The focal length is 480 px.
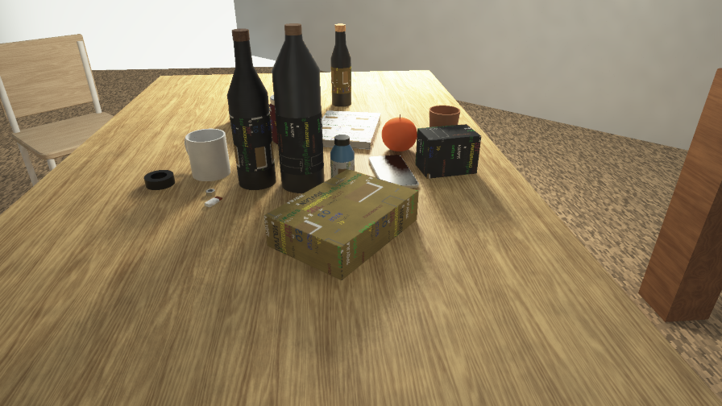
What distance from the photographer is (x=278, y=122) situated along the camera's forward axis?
0.900 meters

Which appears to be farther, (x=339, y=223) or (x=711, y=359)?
(x=711, y=359)

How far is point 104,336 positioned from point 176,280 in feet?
0.409

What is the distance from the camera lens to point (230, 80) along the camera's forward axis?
1.716 m

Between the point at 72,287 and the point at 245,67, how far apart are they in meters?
0.457

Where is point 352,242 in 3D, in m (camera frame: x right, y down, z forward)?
(-0.012, 0.058, 0.699)

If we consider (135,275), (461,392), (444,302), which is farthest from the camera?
(135,275)

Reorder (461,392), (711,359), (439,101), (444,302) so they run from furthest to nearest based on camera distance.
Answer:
(711,359) > (439,101) > (444,302) > (461,392)

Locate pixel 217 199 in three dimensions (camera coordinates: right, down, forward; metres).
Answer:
(-0.275, -0.007, 0.914)

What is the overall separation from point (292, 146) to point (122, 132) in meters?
0.613

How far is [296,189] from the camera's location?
3.108ft

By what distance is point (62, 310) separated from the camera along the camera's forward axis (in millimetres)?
649

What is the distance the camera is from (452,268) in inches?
28.81

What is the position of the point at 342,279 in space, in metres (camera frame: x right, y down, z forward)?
(-0.027, 0.112, 0.706)

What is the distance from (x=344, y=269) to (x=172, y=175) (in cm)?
48.2

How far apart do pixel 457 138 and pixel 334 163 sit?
0.258 m

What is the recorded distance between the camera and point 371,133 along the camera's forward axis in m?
1.194

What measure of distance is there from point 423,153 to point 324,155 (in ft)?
0.802

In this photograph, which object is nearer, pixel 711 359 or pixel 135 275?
pixel 135 275

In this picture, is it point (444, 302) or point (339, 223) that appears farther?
point (339, 223)

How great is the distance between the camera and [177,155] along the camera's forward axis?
111.7cm

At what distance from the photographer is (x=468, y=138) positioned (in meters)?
0.985

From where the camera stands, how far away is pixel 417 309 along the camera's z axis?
25.60 inches
